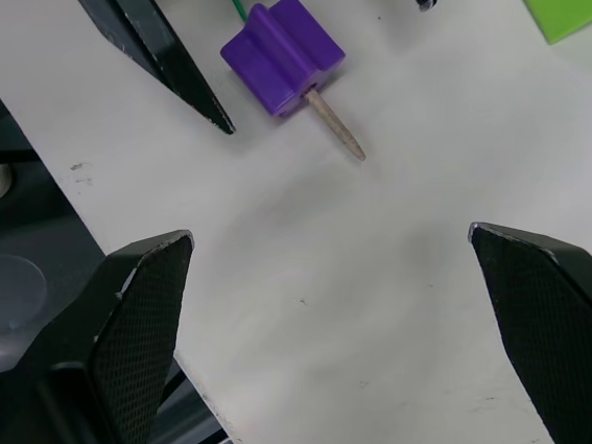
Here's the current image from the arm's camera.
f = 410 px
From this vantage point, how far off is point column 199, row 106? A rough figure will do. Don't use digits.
eleven centimetres
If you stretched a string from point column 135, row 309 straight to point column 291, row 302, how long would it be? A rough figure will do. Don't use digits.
nine centimetres
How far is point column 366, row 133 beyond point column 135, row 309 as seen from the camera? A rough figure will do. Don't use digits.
nine centimetres
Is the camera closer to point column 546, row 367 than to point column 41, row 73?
yes
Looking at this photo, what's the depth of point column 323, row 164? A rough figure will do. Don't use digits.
fifteen centimetres
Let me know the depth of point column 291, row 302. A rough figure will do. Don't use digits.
fifteen centimetres
